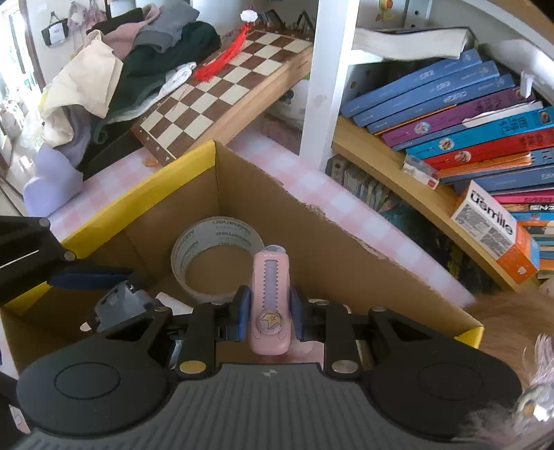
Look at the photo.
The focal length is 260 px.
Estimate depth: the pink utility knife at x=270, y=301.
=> Somewhere near 0.127m.
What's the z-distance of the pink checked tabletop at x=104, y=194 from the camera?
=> It's about 0.309m away.
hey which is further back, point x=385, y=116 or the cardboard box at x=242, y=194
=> I think point x=385, y=116.
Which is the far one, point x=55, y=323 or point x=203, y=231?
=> Farther: point x=203, y=231
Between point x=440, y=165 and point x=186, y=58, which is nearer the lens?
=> Point x=440, y=165 is nearer.
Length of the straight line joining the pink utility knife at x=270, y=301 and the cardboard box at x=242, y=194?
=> Best guess: 0.103m.
